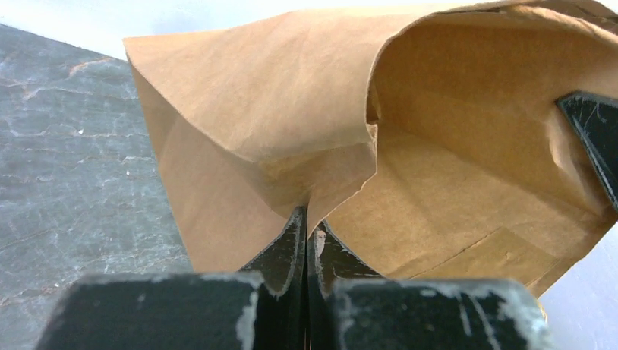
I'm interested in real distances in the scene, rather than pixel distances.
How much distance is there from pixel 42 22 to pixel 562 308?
102.7cm

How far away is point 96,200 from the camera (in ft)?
1.305

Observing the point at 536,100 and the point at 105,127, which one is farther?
the point at 105,127

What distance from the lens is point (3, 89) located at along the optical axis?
0.404 m

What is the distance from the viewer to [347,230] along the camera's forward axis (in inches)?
9.68

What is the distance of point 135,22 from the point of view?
0.499m

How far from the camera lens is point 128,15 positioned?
1.606ft

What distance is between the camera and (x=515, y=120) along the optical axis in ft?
0.811

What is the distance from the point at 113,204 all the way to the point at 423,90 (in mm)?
380

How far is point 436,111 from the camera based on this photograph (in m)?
0.297

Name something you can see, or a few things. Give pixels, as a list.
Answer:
- brown paper bag [273, 105]

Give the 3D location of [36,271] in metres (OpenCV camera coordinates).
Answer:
(-0.278, 0.099, 0.335)

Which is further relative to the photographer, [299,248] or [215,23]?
[215,23]

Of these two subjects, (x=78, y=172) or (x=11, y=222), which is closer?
(x=11, y=222)

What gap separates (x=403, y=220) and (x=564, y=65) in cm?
14.7

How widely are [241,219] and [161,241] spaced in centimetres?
28.0

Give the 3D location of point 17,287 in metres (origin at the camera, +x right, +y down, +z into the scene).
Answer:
(-0.285, 0.110, 0.322)

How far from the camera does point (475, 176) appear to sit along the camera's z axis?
0.280 meters
